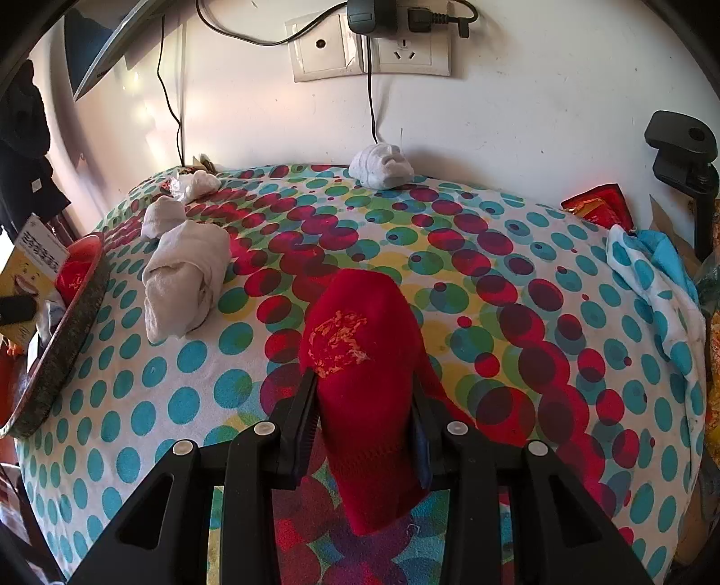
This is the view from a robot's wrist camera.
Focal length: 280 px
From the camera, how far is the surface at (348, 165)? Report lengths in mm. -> 302 mm.
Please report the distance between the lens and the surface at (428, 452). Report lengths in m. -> 0.068 m.
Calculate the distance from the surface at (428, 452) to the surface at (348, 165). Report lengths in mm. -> 315 mm.
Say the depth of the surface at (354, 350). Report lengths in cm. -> 9.4 cm.
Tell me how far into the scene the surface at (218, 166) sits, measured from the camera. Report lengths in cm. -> 37.5 cm.
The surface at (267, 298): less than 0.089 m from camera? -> Nope.
